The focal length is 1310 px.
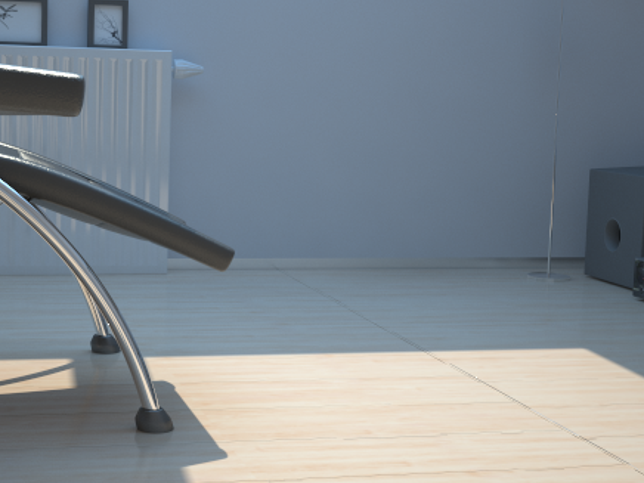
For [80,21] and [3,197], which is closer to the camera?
[3,197]

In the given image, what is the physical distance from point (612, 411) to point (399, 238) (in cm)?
221

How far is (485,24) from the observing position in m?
5.05

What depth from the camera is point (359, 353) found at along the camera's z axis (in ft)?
11.2

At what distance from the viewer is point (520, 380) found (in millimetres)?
3175

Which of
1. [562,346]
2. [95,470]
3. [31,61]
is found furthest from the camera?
[31,61]

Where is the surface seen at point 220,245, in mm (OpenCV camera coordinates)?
(-207, 9, 2666)

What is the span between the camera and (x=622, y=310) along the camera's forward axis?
168 inches

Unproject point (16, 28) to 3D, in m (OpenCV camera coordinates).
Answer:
(-1.06, -0.74, 4.50)

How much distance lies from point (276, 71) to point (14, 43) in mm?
968

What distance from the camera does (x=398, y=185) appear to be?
16.5 ft

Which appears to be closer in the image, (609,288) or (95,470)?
(95,470)

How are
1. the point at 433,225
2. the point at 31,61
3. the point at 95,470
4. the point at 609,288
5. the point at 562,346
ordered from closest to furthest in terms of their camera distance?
the point at 95,470, the point at 562,346, the point at 31,61, the point at 609,288, the point at 433,225

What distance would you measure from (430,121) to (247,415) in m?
2.51

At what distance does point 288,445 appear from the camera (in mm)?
2516

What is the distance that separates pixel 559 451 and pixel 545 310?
5.48 ft

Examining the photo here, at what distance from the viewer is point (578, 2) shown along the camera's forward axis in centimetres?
515

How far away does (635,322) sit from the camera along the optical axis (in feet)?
13.3

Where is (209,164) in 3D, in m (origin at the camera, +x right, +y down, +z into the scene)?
(-0.42, -0.28, 4.81)

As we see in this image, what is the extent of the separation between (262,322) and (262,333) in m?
0.16

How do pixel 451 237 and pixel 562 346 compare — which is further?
pixel 451 237

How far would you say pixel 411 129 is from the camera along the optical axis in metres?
5.01

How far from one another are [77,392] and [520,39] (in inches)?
111
